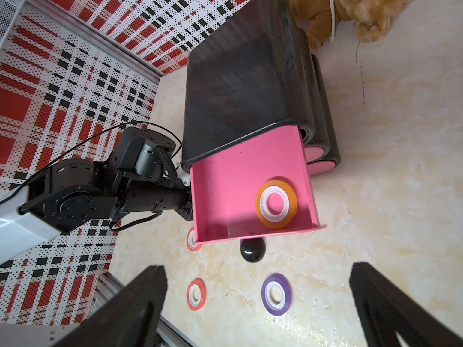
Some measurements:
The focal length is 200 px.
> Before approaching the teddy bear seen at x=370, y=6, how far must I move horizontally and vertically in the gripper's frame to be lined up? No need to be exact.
Go 18 cm to the right and 16 cm up.
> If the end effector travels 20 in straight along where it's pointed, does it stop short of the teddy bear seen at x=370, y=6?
No.
